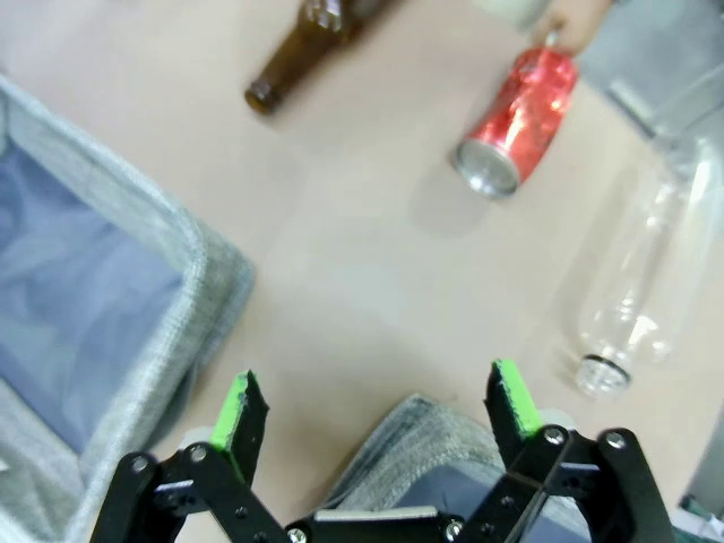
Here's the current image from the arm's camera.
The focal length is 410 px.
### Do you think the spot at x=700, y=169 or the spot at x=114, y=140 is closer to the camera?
The spot at x=114, y=140.

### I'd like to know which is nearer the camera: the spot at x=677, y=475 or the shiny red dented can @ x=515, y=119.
The shiny red dented can @ x=515, y=119.

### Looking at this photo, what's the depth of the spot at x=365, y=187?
11.1 inches.

